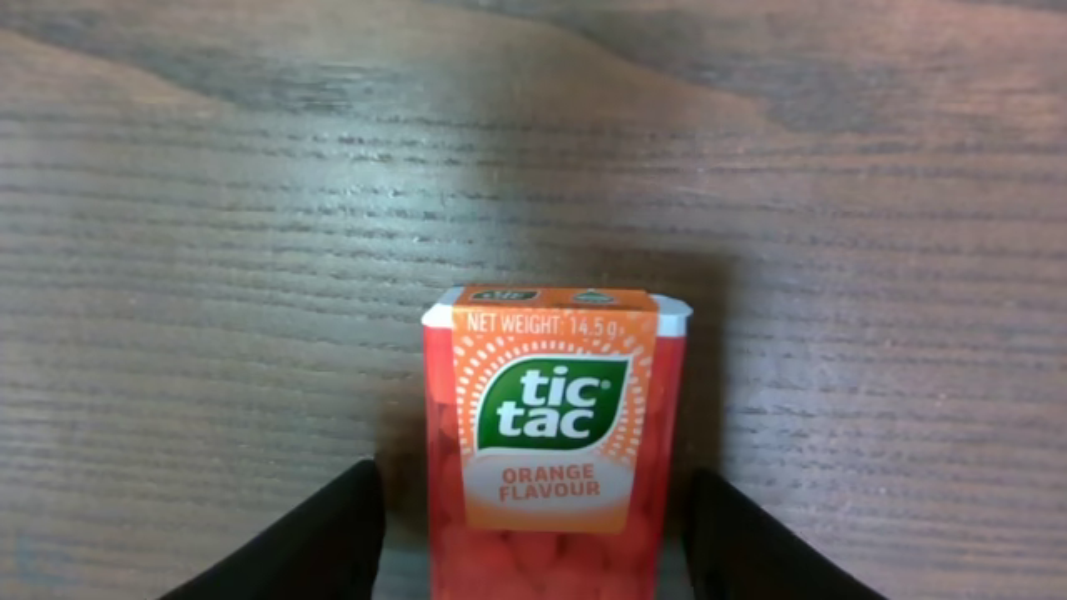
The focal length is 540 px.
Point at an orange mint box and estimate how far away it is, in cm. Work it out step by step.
Pixel: (554, 359)
Opposite edges: (429, 443), (671, 443)
Size in the image = 671 - 429 = 242 px
Physical size ≈ 3.5 cm
Depth = focal length · physical size / size in the image = 540 · 3.5 / 242 = 7.8 cm
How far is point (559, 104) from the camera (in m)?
0.085
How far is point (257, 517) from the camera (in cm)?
10.1
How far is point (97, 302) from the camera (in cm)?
9.4
